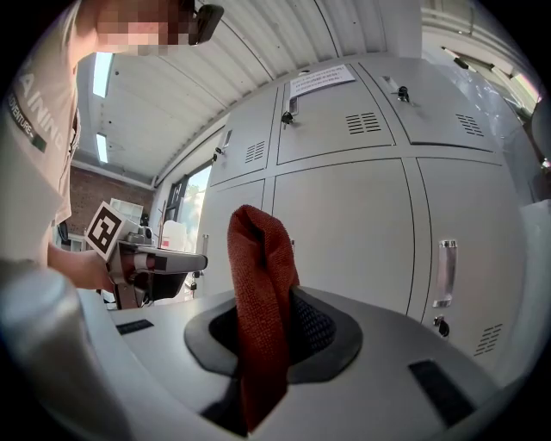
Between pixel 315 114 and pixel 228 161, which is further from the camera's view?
pixel 228 161

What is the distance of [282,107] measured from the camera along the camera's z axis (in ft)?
1.15

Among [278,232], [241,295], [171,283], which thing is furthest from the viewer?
[171,283]

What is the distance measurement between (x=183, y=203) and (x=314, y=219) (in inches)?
125.81

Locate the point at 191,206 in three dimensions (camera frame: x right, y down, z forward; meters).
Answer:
(-1.677, -0.278, 2.295)

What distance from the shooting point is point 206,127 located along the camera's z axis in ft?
5.42

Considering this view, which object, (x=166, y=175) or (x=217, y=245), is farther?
(x=166, y=175)

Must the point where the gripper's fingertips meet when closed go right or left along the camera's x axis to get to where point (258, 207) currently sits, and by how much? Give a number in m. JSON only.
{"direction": "left", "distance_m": 0.036}

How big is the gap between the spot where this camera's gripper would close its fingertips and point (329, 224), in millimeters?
157

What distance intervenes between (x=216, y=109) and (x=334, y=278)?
2.30 m

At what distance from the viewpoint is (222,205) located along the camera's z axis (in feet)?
1.26

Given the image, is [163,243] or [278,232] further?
[163,243]

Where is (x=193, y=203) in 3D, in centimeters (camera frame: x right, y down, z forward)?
(-162.1, -32.4, 227.2)

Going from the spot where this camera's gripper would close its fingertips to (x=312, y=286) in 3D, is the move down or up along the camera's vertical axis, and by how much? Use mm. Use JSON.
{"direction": "down", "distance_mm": 64}

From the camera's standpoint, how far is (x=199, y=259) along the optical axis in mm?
178

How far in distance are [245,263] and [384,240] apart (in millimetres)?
208

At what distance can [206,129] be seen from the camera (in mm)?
1610

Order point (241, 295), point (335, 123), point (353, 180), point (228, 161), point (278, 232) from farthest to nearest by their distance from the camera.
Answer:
point (228, 161) > point (335, 123) > point (353, 180) > point (278, 232) > point (241, 295)

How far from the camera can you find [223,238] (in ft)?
1.16

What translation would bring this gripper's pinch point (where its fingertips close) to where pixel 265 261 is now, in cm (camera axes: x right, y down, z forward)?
(-0.1, -2.2, -1.1)

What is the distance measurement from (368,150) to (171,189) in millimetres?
4444

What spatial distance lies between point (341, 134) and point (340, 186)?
0.414ft

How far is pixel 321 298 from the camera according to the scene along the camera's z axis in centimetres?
7.8

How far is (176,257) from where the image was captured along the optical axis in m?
0.15

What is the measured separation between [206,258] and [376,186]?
0.31 meters

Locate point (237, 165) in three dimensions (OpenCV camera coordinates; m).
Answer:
(-0.127, -0.175, 0.391)

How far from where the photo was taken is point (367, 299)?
0.534 feet
